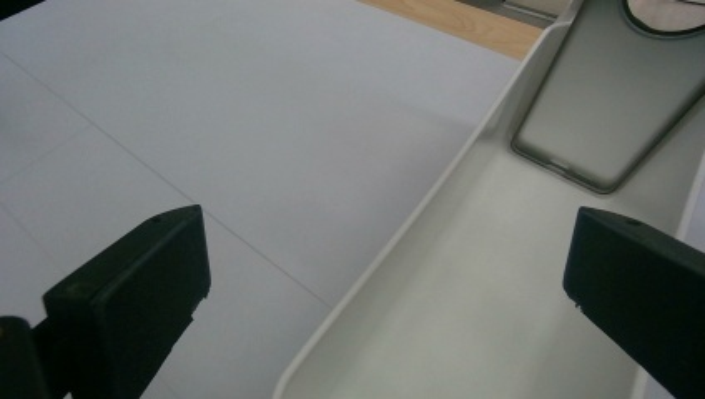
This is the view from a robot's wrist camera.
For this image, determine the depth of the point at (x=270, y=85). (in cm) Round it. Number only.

35

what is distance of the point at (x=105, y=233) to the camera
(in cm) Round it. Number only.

26

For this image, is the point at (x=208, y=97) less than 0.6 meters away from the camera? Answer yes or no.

yes

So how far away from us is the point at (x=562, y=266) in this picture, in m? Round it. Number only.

0.24

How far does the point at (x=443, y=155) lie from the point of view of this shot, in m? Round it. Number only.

0.29

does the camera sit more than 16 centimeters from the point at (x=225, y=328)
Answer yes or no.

yes

